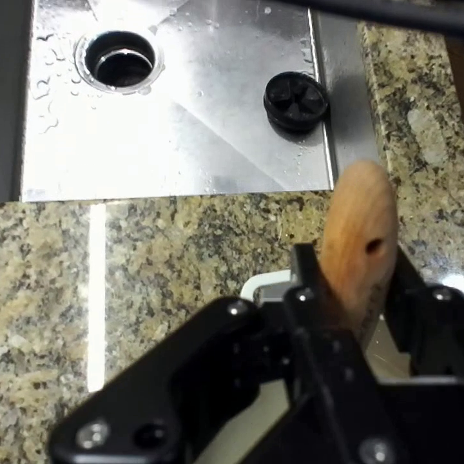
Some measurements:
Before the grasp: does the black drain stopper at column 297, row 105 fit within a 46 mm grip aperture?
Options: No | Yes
No

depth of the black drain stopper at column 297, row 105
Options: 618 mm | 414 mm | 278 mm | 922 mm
618 mm

